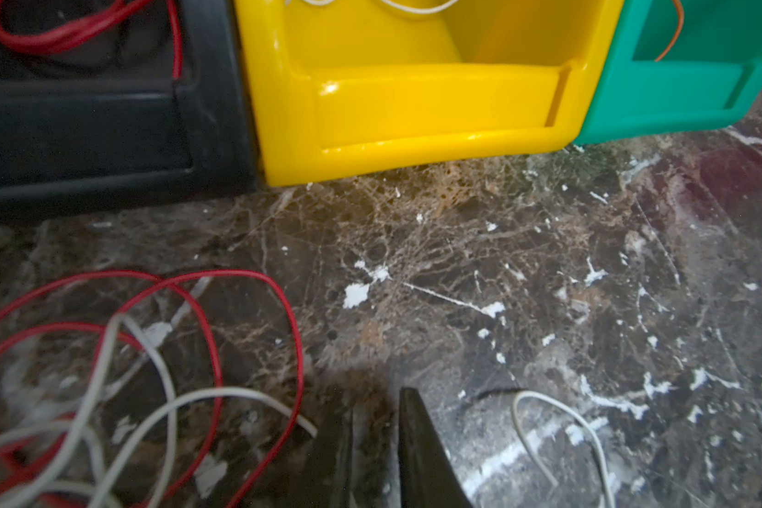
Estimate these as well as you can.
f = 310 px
**What is the two-direction offset between the gripper axis and the green bin at <637, 87>? Don't use digits.**
Ten centimetres right, eight centimetres up.

**which way to nudge the arm for the marble, left or right**
Right.

**By how much should the gripper move forward to bring its tips level with the marble? Don't use digits.**
Six centimetres.

